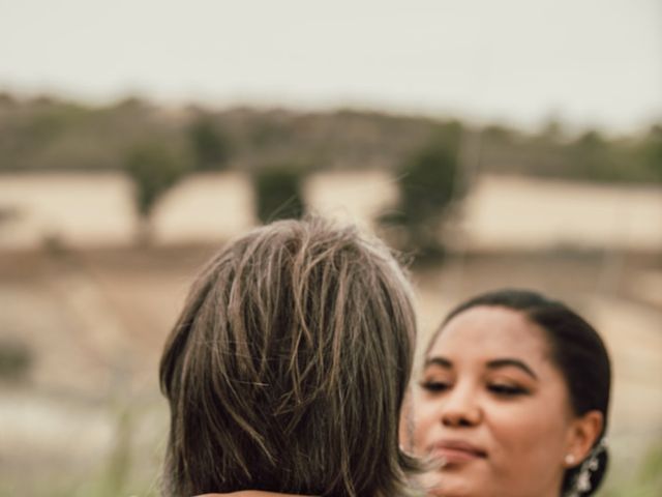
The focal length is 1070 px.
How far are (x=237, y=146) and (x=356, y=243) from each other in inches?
987

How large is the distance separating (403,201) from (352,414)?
1457cm

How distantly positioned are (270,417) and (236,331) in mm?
164

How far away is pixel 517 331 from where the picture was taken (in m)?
3.16

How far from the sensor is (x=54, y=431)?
1077 cm

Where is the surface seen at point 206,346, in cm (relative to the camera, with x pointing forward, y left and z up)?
(192, 22, -18)

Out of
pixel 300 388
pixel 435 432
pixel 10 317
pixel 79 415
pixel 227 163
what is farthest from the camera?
pixel 227 163

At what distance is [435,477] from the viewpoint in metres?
2.90

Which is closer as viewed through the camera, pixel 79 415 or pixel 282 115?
pixel 79 415

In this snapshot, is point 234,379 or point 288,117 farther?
point 288,117

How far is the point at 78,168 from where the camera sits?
24.7 m

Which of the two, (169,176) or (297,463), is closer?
(297,463)

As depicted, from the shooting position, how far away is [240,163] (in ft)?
86.9

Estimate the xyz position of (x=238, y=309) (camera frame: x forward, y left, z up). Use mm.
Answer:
(1901, 165, -108)

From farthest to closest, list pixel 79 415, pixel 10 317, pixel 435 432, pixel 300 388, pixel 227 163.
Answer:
pixel 227 163 > pixel 10 317 > pixel 79 415 > pixel 435 432 > pixel 300 388

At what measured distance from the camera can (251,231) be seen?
81.0 inches

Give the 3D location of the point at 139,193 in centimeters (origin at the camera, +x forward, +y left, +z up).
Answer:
(2453, 440, 127)

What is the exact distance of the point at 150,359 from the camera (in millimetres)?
20547

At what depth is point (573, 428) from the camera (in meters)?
3.19

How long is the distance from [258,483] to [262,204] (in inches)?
750

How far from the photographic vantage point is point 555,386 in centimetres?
315

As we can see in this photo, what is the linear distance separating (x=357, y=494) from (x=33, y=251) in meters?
21.4

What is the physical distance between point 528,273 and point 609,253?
6.68 feet
